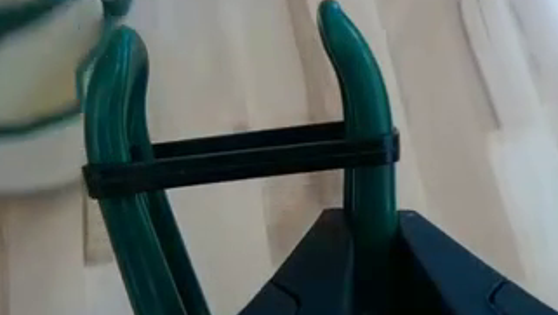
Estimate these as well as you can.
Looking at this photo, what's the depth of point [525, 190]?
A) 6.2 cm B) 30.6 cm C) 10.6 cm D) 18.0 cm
B) 30.6 cm
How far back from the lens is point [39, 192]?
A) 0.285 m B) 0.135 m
A) 0.285 m
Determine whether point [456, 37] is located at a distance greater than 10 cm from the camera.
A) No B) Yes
B) Yes
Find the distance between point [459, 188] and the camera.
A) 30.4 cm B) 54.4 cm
A) 30.4 cm
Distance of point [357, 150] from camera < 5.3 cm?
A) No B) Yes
A) No
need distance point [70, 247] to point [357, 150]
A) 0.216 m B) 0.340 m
A) 0.216 m
